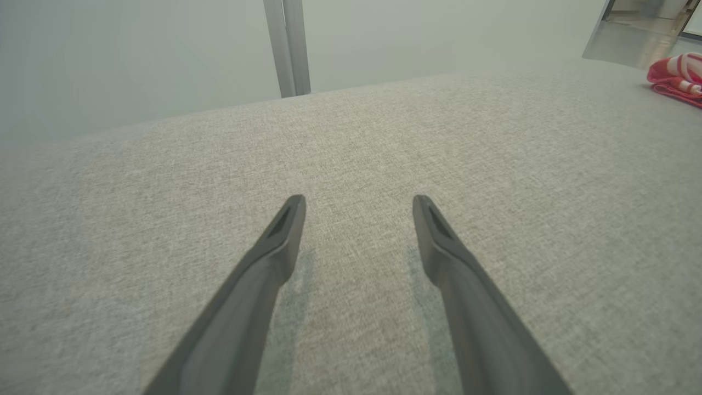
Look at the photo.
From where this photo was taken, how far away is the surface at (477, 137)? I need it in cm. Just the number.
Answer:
19.4
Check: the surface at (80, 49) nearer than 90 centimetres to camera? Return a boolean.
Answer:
True
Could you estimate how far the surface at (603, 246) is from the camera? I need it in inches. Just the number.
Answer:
4.7
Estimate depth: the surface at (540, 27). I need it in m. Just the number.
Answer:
0.742
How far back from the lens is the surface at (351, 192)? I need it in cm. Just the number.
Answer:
14.9
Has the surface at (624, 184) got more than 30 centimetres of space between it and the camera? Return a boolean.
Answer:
False
